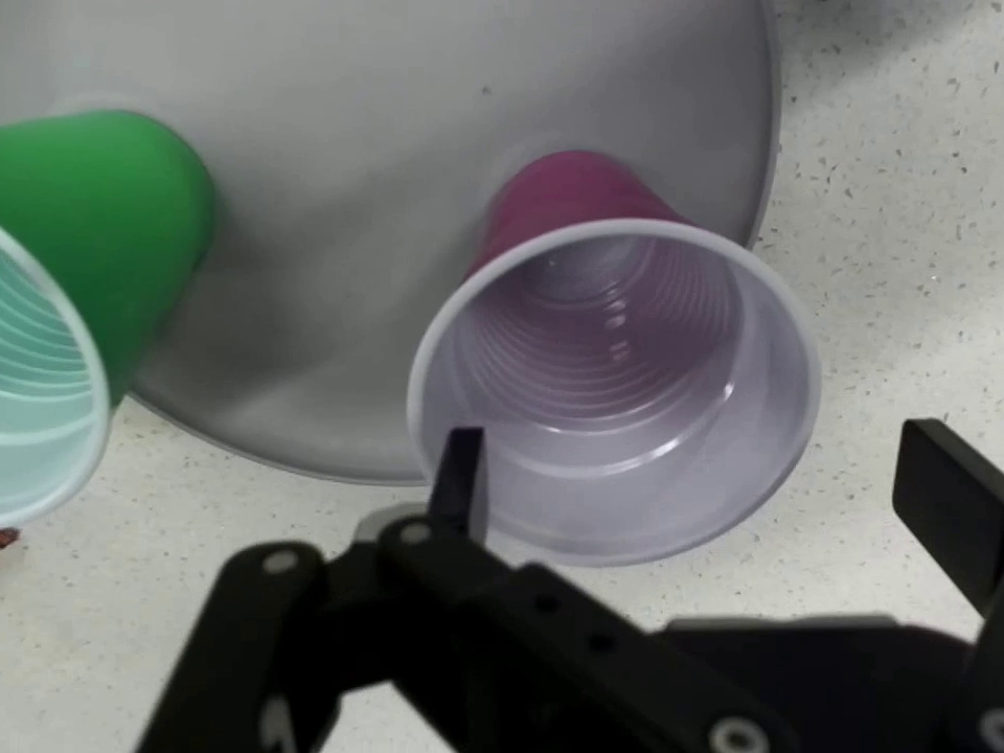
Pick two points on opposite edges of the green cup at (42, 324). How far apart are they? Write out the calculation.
True span ≈ 10.3 cm
Edge pixels: (42, 120), (42, 512)
Span in the image = 512 - 120 = 392 px
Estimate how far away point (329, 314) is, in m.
0.29
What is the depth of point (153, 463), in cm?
32.5
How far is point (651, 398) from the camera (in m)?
0.23
